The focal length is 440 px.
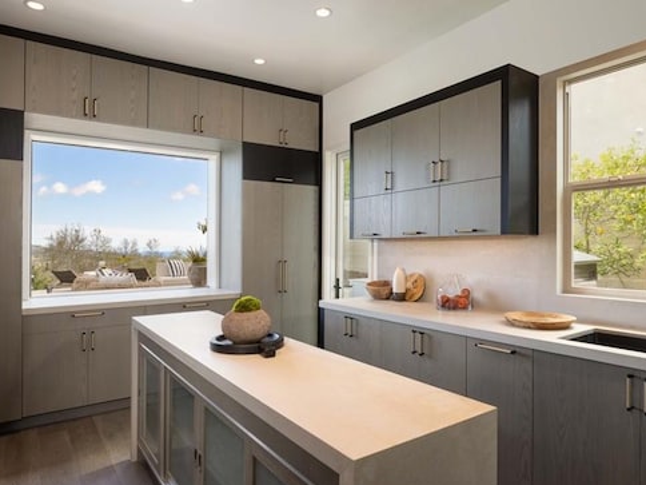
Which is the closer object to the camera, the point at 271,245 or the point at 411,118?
the point at 411,118

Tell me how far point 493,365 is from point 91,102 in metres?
3.37

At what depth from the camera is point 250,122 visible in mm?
4147

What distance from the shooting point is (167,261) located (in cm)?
430

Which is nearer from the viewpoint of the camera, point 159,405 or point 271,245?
point 159,405

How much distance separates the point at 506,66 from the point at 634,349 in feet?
5.41

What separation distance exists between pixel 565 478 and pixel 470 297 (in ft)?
4.15

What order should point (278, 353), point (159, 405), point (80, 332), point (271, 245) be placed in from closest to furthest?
point (278, 353)
point (159, 405)
point (80, 332)
point (271, 245)

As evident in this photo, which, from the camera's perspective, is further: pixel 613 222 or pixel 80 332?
pixel 80 332

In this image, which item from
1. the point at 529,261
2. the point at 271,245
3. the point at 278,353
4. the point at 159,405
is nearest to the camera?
the point at 278,353

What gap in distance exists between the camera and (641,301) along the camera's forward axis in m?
2.18

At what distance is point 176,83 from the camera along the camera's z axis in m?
3.78

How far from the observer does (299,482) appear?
111 centimetres

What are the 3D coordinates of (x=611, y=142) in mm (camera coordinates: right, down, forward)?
(1613, -558, 2405)

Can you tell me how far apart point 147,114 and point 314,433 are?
3340 mm

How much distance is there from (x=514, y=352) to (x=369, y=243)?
2095 millimetres

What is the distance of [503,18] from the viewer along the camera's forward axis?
9.25 feet

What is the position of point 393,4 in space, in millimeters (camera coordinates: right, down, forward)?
(458, -1545, 2834)

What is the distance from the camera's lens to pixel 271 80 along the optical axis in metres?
4.18

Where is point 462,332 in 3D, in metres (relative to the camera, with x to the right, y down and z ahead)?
(0.76, 0.48, 2.35)

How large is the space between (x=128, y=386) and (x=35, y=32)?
2747 millimetres

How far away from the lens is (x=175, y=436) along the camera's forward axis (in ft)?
6.79

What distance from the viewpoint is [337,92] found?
14.4 ft
